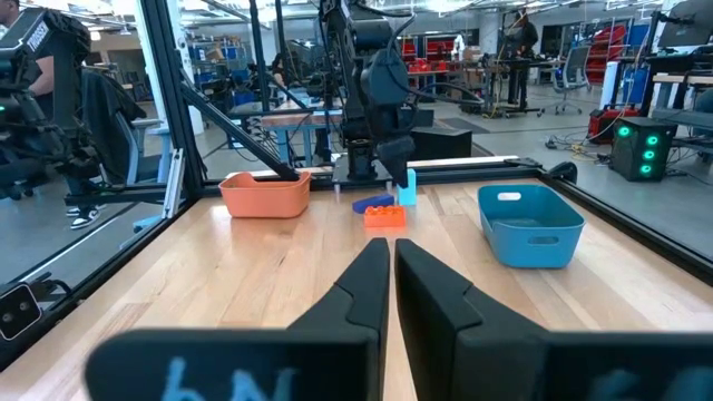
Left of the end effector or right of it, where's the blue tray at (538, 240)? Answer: right
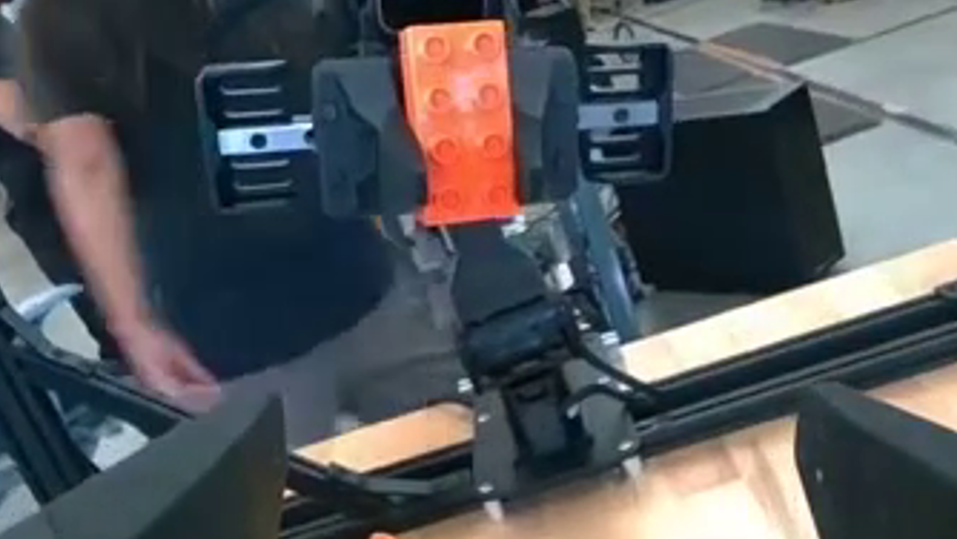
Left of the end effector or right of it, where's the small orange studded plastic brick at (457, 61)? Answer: left
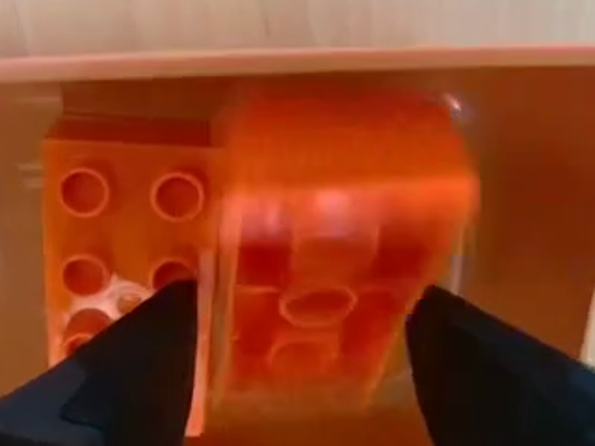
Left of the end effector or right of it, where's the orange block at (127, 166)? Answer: left
